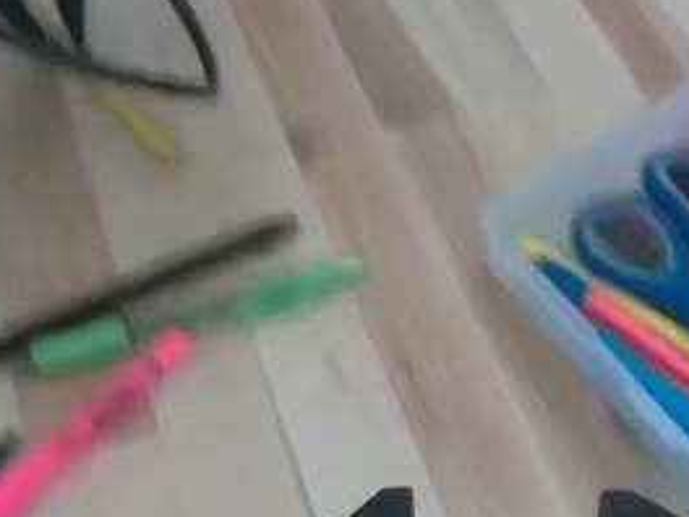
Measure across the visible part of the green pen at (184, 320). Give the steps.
Actual size ≈ 13.4 cm
Edge pixels: (27, 361), (363, 274)
Size in pixels = √((363 - 27)² + (361 - 274)²) = 347 px
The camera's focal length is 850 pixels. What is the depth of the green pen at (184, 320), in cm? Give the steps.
Depth = focal length × actual size / size in pixels = 850 × 13.4 / 347 = 32.8 cm
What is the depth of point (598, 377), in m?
0.317
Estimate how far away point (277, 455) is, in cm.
31.4
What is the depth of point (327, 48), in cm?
41.7
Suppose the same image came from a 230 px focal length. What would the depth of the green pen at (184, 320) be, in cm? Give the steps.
Depth = focal length × actual size / size in pixels = 230 × 13.4 / 347 = 8.9 cm
